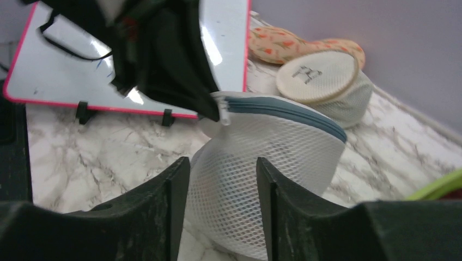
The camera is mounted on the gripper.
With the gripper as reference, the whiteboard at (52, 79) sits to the left.
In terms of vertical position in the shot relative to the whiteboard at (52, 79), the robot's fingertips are further down.
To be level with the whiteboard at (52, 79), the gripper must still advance 10.2in.
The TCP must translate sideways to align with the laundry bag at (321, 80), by 6.9in to the right.
